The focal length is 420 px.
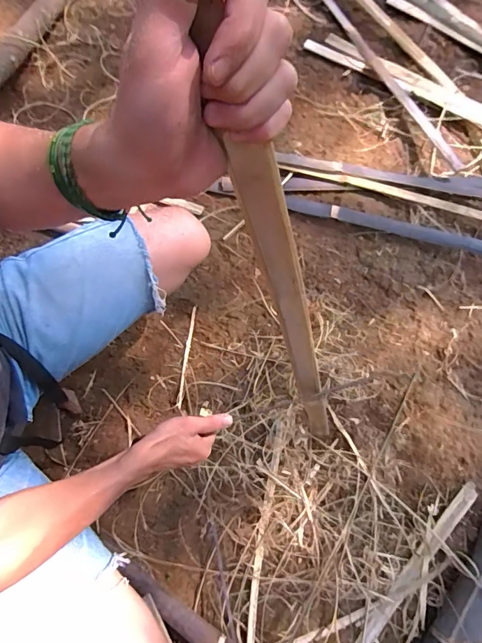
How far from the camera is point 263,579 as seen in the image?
737 millimetres

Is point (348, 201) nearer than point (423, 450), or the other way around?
point (423, 450)

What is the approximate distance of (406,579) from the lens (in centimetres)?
73.6

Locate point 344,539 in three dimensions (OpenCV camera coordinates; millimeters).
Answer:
(184, 398, 742)

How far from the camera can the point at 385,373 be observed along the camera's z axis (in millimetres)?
893

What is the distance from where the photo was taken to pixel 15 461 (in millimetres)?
540

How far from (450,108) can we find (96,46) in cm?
93.0

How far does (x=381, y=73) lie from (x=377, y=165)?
0.849 feet

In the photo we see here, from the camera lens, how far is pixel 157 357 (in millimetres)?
870

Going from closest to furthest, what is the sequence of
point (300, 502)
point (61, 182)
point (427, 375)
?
point (61, 182) → point (300, 502) → point (427, 375)

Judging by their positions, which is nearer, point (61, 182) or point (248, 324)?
point (61, 182)

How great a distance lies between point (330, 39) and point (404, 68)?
21.2 centimetres

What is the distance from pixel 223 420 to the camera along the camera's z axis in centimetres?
57.7

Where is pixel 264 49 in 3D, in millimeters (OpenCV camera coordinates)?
(9, -120, 201)

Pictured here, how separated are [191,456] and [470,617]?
1.818 ft

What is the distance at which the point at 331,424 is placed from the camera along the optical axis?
2.759ft

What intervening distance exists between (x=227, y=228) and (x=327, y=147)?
0.334m

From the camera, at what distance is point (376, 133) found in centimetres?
111.5

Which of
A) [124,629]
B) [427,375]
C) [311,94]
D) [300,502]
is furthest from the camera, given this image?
[311,94]

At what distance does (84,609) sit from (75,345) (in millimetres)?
340

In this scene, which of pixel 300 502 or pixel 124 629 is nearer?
pixel 124 629

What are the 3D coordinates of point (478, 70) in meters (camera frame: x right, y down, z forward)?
(0.624, -0.657, 1.226)

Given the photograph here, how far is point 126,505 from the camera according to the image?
751 mm
